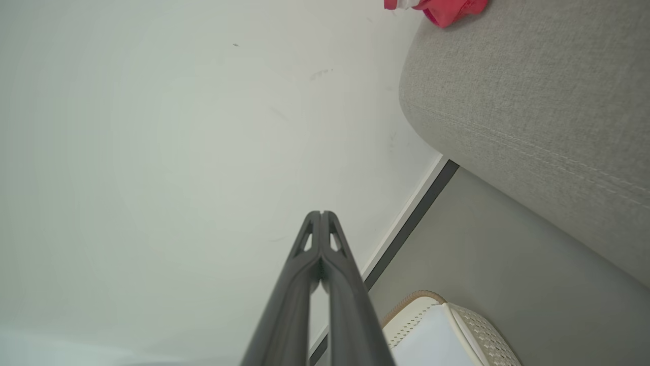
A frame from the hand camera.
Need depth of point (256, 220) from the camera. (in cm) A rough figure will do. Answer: It's about 66 cm away.
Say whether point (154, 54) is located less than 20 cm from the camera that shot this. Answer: no
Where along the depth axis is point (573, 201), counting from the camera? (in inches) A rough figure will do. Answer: I'd say 7 in.
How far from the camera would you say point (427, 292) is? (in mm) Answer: Maybe 453 mm.
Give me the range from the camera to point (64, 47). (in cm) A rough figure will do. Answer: Approximately 41 cm.
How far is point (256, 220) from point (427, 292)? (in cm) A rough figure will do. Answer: Approximately 44 cm.
